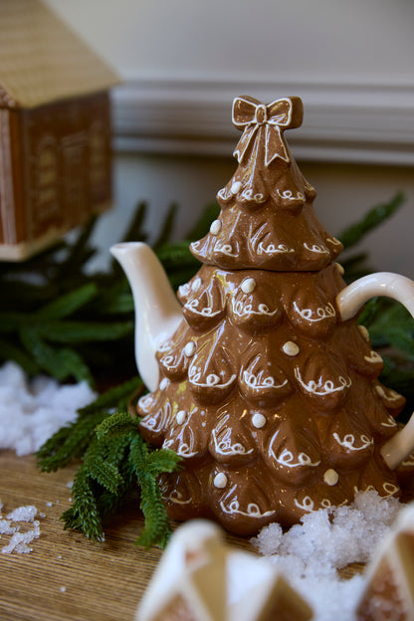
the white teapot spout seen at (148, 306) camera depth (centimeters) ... 47
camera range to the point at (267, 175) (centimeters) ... 42
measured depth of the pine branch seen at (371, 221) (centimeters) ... 58
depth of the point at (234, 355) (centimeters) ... 42
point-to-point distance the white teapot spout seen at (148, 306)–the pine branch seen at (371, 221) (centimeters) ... 17
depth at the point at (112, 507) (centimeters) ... 43
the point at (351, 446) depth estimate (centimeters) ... 41
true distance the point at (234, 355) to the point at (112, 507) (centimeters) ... 9
